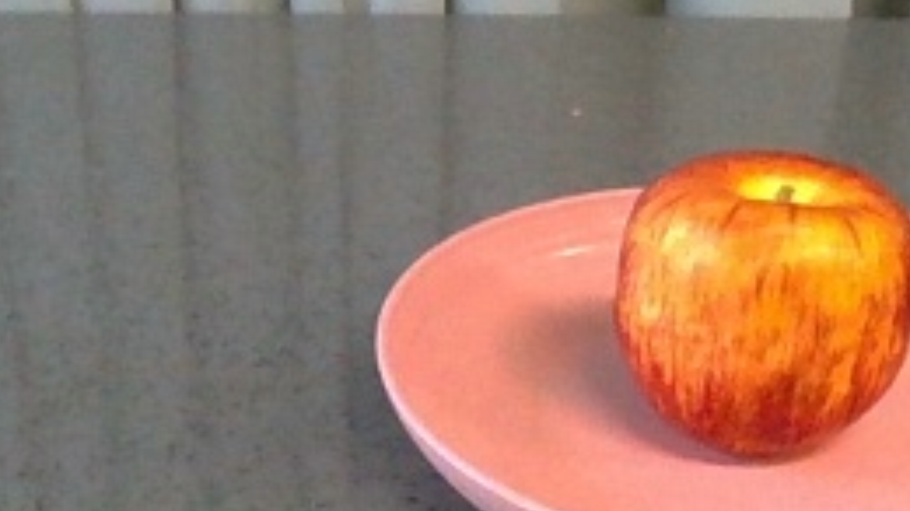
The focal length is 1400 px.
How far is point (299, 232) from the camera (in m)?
0.48
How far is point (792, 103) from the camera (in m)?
0.61
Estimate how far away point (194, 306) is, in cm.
42.3
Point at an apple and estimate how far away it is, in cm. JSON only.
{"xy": [768, 264], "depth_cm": 30.3}
